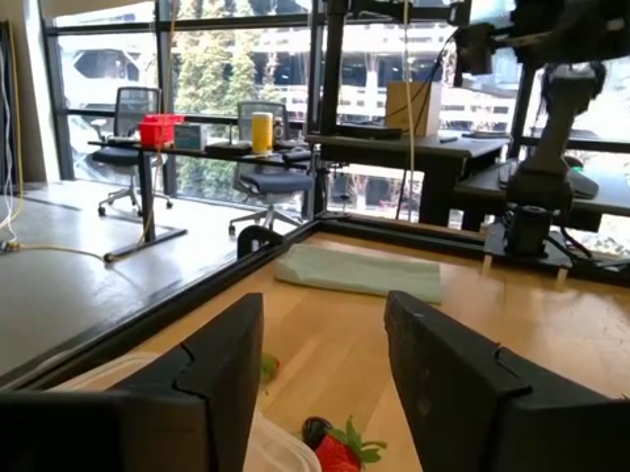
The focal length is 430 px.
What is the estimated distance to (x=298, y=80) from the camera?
3287 millimetres

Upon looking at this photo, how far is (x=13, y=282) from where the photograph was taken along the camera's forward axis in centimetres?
229.4

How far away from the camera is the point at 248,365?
85mm

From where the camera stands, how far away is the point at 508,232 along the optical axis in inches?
29.16

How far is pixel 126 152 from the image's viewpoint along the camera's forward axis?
2944 millimetres

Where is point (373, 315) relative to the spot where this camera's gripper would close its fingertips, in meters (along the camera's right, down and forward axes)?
(0.068, 0.078, 0.417)

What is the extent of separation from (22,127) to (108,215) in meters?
1.56

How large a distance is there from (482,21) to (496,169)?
29.93 inches

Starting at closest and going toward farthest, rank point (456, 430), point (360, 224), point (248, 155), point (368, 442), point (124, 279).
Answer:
1. point (456, 430)
2. point (368, 442)
3. point (360, 224)
4. point (248, 155)
5. point (124, 279)

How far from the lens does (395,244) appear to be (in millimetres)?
793

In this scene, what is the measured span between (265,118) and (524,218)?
1784 millimetres

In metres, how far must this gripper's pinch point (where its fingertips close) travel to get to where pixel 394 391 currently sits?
0.31

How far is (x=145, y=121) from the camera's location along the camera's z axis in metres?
2.45

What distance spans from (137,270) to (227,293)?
2.25 metres

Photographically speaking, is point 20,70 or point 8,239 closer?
point 8,239

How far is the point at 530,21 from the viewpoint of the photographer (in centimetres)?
50.3

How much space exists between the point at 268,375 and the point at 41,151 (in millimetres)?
4699

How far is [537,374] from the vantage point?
0.07 m

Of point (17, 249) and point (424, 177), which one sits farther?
point (17, 249)

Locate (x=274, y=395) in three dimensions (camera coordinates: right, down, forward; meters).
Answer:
(-0.036, 0.140, 0.369)

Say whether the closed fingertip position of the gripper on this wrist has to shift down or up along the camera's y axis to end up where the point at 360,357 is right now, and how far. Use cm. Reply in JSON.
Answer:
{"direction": "down", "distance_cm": 10.4}

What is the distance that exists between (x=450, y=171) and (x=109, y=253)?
2.41 meters

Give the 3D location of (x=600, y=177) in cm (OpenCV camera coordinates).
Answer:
(75.1, -15.4, 116.4)

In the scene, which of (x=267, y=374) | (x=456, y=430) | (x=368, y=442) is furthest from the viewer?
(x=267, y=374)

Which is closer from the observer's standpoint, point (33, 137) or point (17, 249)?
point (17, 249)

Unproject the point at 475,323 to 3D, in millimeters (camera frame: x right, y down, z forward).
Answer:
(194, 106, 526)

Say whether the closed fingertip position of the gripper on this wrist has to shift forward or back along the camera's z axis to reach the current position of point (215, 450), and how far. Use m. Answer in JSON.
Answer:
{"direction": "back", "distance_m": 0.047}
